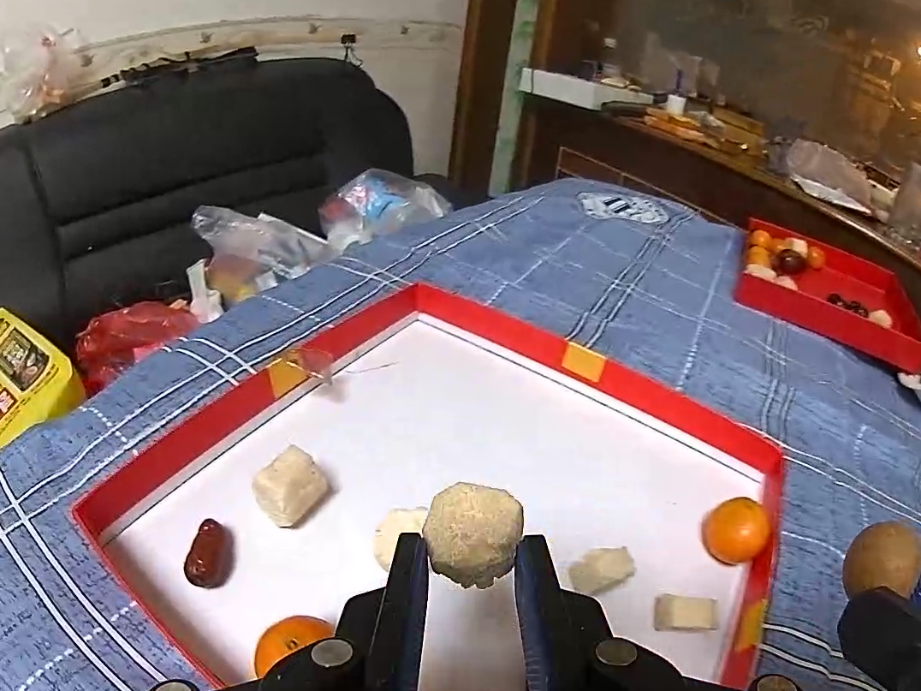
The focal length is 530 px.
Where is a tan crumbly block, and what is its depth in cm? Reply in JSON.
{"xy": [288, 488], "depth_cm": 20.5}
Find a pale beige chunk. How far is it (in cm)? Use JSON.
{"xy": [602, 568], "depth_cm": 19.4}
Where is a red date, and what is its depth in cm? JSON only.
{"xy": [211, 545], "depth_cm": 19.0}
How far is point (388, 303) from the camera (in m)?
0.325
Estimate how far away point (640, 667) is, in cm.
7.4
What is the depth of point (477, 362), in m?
0.325
